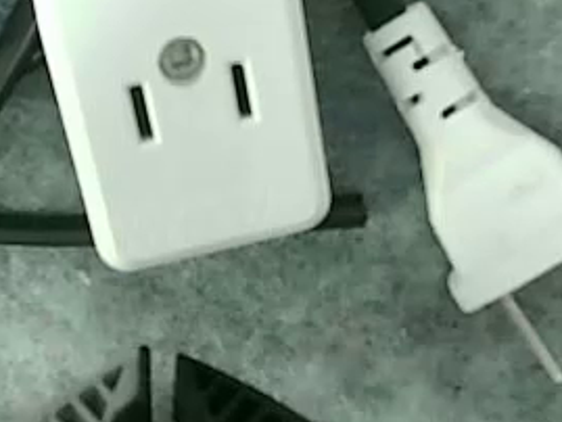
how much further back is the surface at <92, 245> compared to the surface at <95, 15>
(Unit: cm) 3.1
Depth estimate for the loose plug at <500, 184>, please. (Unit: cm) 12.2
Find the depth of the surface at <450, 205>. (Unit: cm) 12.3
